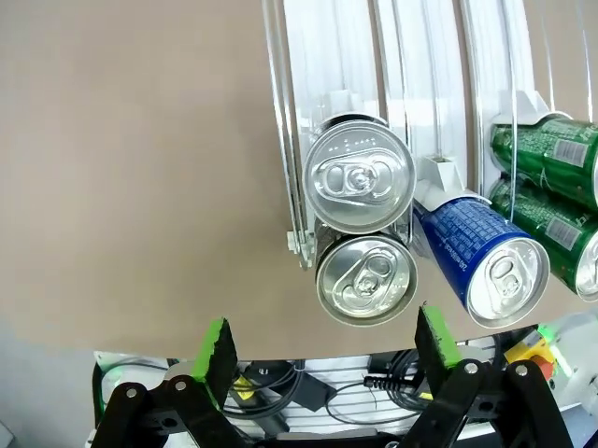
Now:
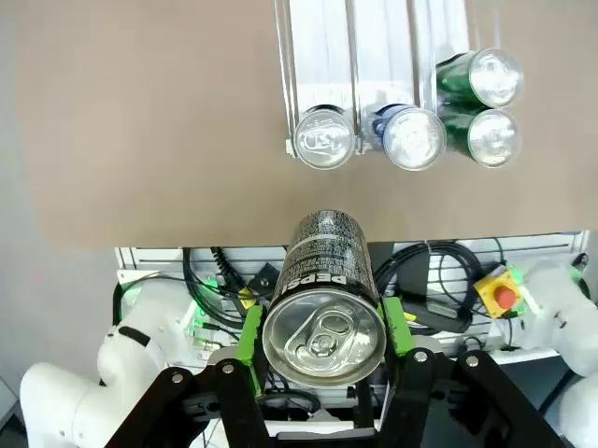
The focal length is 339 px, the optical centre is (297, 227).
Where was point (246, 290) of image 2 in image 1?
[243, 380]
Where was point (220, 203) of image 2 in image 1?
[203, 313]
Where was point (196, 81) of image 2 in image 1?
[154, 150]
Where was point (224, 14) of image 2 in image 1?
[188, 47]
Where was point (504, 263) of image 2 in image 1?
[535, 327]
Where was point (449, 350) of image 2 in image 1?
hidden
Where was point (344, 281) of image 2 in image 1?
moved
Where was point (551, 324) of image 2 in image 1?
[587, 389]
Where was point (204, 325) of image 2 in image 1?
hidden
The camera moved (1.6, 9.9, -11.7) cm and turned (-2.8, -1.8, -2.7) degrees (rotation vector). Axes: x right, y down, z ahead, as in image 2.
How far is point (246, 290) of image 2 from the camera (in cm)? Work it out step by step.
Match in image 1: (243, 380)
Lens distortion: too large to triangulate
Estimated depth ≈ 64.7 cm
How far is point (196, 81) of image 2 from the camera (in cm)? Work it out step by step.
Match in image 1: (154, 150)
Lens distortion: too large to triangulate
Estimated depth ≈ 38.7 cm
